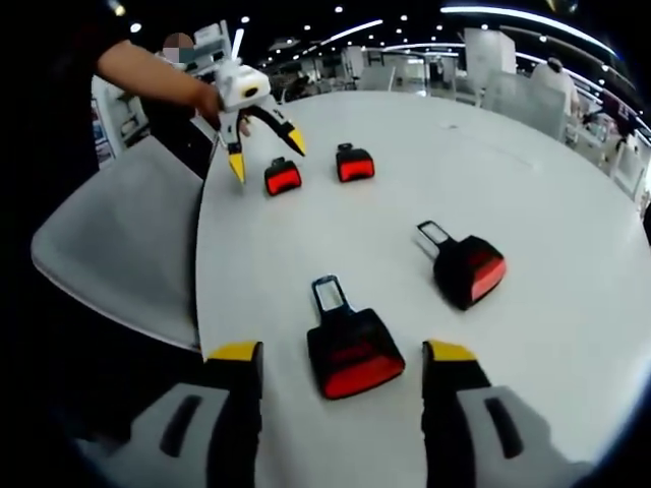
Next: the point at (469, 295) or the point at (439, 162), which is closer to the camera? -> point at (469, 295)
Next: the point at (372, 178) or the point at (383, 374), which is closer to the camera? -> point at (383, 374)
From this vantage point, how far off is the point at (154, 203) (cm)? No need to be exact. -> 24
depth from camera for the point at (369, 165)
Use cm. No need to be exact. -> 27
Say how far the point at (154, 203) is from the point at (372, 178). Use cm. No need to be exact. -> 33
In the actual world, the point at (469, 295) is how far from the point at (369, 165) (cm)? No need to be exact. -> 21
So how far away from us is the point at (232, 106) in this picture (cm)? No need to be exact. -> 24
